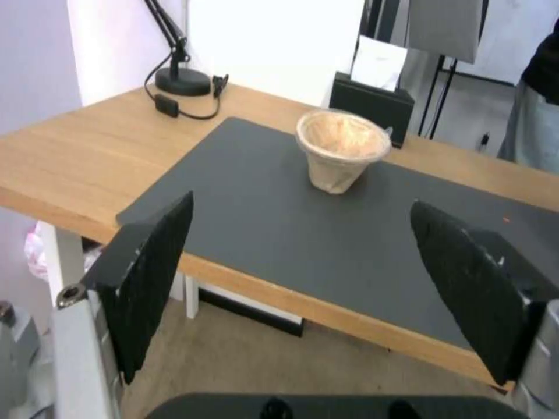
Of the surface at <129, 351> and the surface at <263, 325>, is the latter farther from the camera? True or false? True
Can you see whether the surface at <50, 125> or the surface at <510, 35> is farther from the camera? The surface at <510, 35>
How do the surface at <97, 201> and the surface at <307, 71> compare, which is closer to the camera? The surface at <97, 201>
